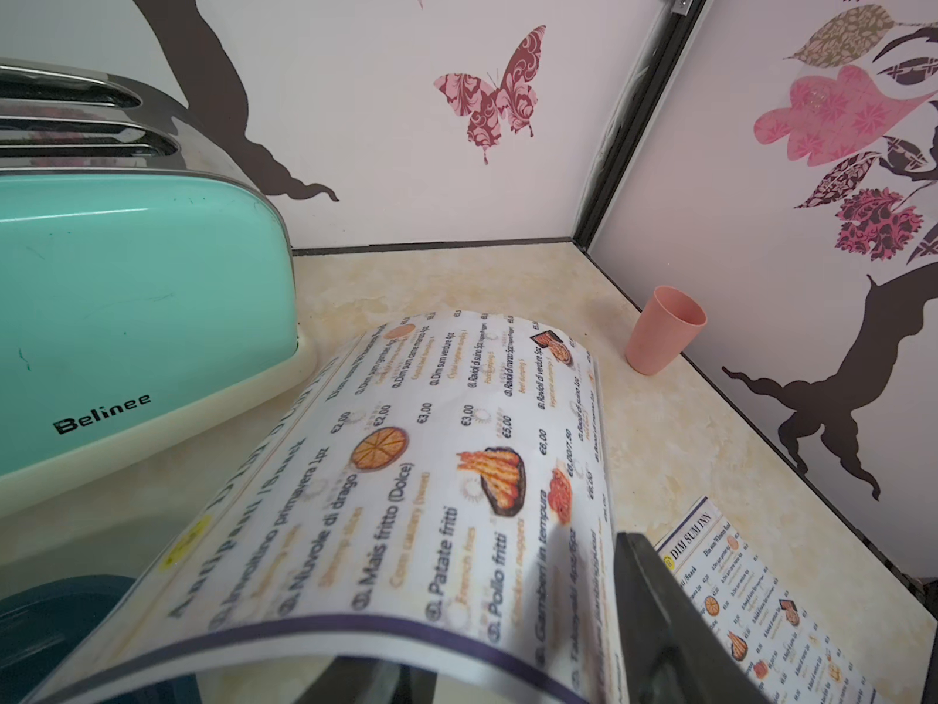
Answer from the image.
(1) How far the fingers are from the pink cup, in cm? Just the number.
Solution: 44.6
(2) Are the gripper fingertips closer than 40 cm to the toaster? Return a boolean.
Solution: true
